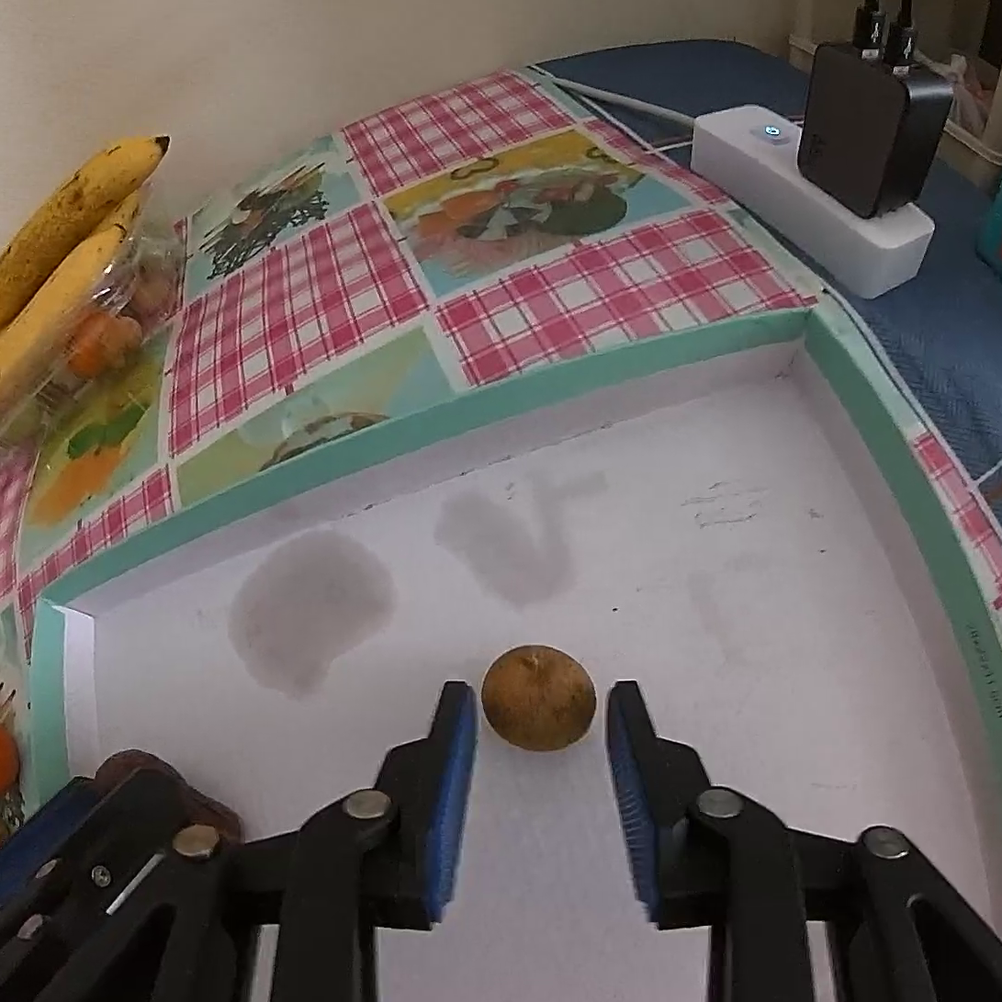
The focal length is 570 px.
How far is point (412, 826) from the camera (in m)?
0.07
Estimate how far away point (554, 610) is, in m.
0.15
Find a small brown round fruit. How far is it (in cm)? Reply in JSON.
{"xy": [535, 687], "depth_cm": 12.1}
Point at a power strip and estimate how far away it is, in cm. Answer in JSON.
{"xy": [745, 149], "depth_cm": 18.2}
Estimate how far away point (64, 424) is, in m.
0.23
